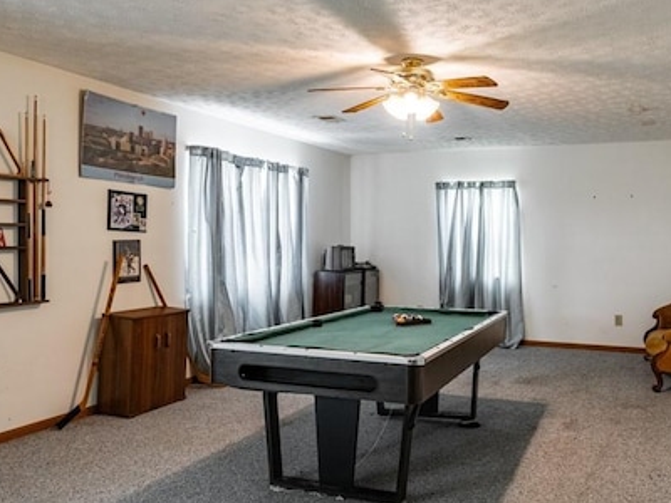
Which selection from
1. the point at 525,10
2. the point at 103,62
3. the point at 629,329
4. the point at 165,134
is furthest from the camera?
the point at 629,329

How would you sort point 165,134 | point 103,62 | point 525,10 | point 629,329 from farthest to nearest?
point 629,329, point 165,134, point 103,62, point 525,10

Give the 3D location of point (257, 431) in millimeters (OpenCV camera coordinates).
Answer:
(-489, 1156, 4121)

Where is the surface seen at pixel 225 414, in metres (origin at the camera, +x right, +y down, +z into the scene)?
(-0.76, 1.15, 4.52)

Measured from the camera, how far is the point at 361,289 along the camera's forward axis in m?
7.36

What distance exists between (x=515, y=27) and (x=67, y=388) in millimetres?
3657

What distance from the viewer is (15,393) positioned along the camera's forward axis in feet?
13.5

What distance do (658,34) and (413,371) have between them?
2175 millimetres

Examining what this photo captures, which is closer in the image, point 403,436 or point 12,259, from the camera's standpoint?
point 403,436

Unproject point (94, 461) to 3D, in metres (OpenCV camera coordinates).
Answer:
(-1.31, 1.16, 3.63)

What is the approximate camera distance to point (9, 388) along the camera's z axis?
4.07m

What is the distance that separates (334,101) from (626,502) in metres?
3.42

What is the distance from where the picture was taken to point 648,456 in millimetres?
3464

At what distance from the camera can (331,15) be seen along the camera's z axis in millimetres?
3067

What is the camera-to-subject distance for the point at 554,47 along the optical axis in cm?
342

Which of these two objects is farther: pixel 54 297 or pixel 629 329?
pixel 629 329

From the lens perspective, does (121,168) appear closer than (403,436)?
No

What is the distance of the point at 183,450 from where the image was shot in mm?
3789

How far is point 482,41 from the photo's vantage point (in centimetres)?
334

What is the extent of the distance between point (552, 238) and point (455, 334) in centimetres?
396

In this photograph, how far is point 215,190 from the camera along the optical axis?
5561mm

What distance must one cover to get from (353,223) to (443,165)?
140cm

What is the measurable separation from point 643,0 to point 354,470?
2638 mm
